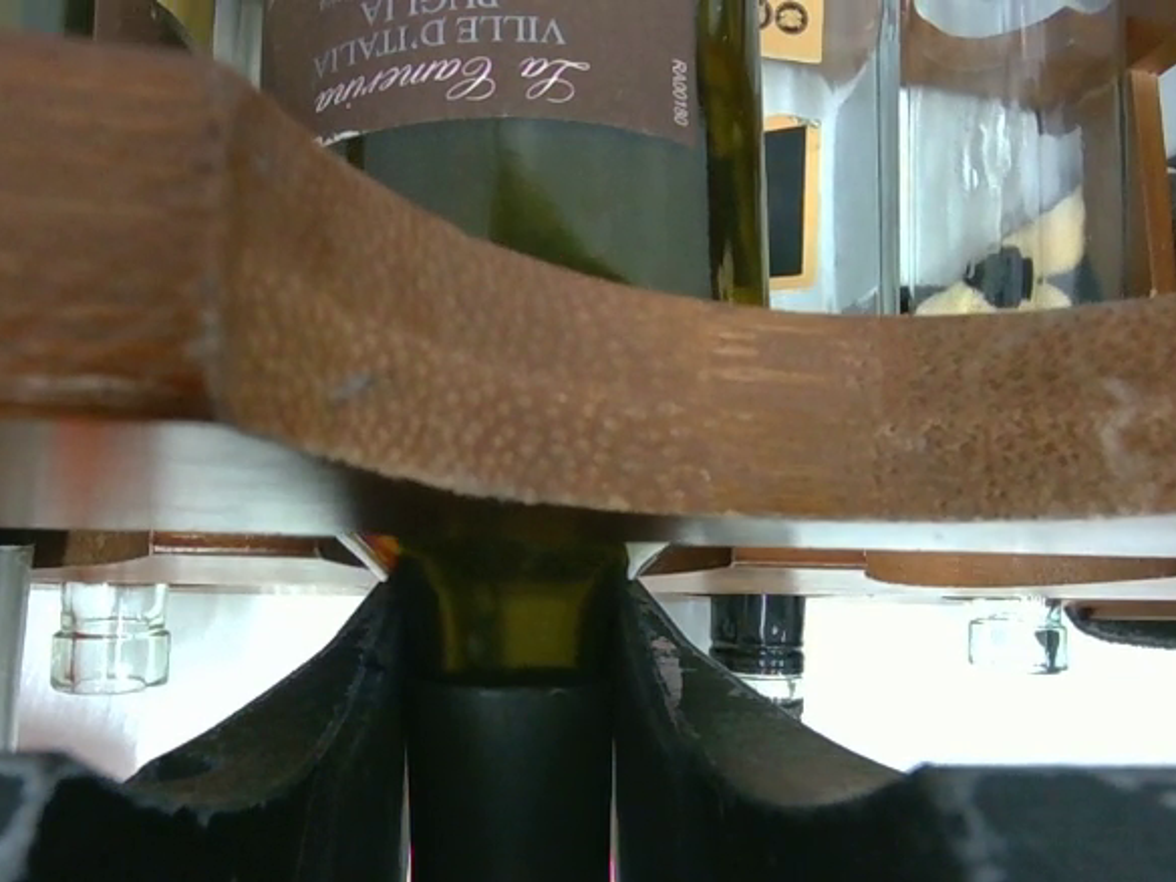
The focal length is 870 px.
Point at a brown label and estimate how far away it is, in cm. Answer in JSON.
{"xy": [377, 65], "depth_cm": 10.1}
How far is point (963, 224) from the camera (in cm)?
34.2
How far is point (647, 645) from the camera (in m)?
0.107
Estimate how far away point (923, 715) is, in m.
0.319
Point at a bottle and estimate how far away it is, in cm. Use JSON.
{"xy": [556, 119], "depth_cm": 9.9}
